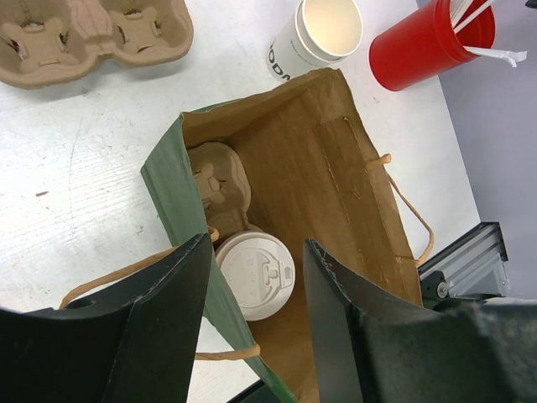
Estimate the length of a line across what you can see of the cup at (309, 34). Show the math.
True size ≈ 13.0 cm
Endpoints: (269, 49), (361, 16)
Size in pixels = √((361 − 269)² + (49 − 16)²) = 98 px
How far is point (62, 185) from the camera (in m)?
0.38
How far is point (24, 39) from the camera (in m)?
0.35
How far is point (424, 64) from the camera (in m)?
0.50
